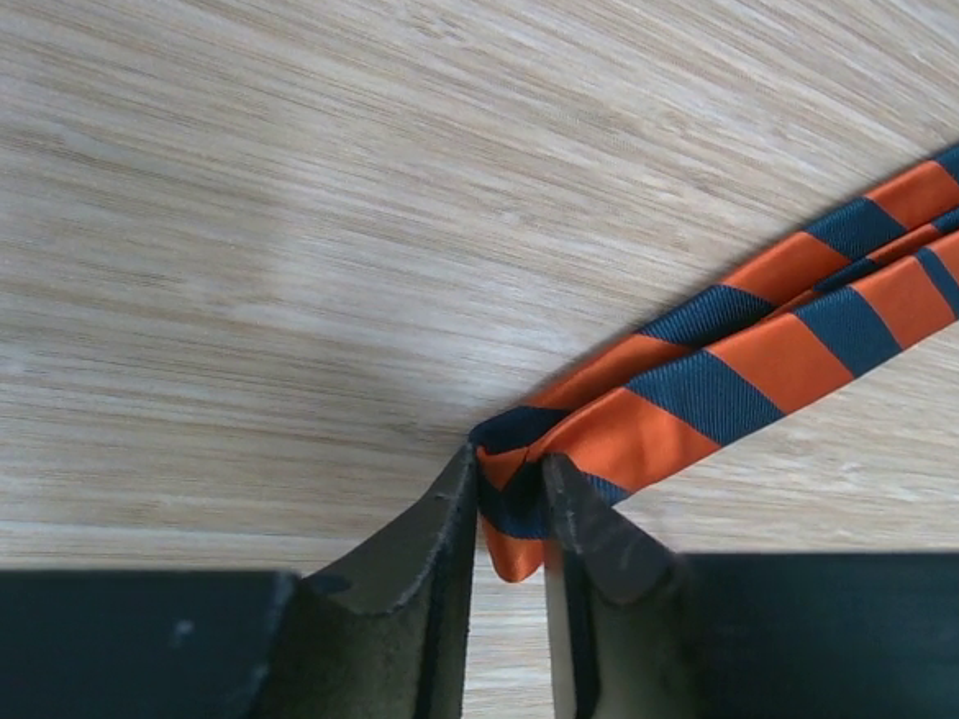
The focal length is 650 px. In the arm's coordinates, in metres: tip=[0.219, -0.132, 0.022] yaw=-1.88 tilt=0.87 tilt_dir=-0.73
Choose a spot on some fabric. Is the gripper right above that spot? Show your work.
Fabric: at (941, 239)
Going straight down, the gripper lands at: (499, 460)
Error right in the picture ≈ 0.153 m
Error up in the picture ≈ 0.059 m
Picture right, in the arm's axes = (cos(yaw), sin(yaw)) = (cos(-1.88), sin(-1.88)) = (-0.304, -0.953)
Picture up, in the arm's axes = (-sin(yaw), cos(yaw)) = (0.953, -0.304)
Move = error right × picture right + error up × picture up = 0.153 × (-0.304, -0.953) + 0.059 × (0.953, -0.304) = (0.010, -0.164) m
New position = tip + move = (0.219, -0.132) + (0.010, -0.164) = (0.229, -0.296) m
Distance to move = √(0.010² + (-0.164)²) = 0.164 m
Lined up (within 0.02 m)? 0.164 ≥ 0.02, so no
